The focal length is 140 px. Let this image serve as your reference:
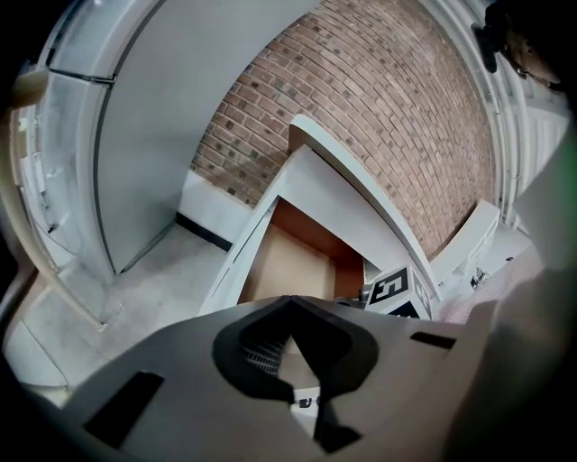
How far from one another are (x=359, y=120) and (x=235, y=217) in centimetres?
86.1

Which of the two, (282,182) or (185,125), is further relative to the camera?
(185,125)

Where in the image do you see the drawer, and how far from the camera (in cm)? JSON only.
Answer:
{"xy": [297, 263], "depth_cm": 34.2}

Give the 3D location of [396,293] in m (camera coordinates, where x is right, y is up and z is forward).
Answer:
(0.119, -0.069, 0.119)

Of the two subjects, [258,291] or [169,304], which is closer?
[258,291]

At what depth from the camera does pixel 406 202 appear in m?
0.771

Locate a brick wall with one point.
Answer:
[379,100]

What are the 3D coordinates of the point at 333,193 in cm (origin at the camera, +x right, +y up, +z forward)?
(6.7, 5.6, 19.2)

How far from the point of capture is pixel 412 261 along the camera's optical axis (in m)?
0.273

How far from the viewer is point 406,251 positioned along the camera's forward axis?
252 mm

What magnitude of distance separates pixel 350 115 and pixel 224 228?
3.095 feet

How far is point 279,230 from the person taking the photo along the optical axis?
35.4cm

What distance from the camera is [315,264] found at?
370 mm

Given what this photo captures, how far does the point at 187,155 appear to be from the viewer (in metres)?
0.500

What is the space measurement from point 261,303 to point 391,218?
17.5 centimetres

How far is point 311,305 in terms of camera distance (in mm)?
88

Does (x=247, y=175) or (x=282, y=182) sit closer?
(x=282, y=182)

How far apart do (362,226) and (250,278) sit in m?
0.233

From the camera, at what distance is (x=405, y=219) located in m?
0.843
